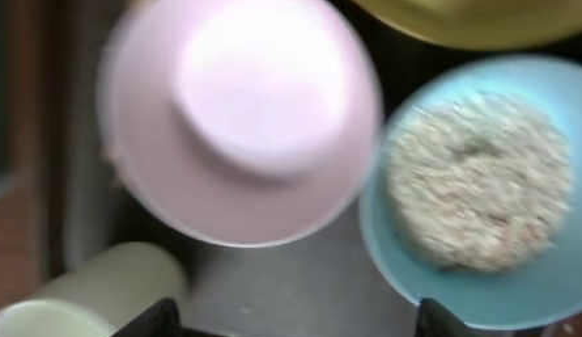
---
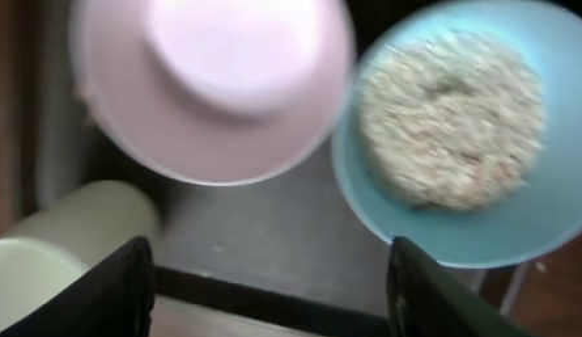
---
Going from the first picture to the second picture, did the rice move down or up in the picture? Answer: up
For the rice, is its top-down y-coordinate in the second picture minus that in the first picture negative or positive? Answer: negative
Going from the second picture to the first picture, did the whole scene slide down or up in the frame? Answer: down
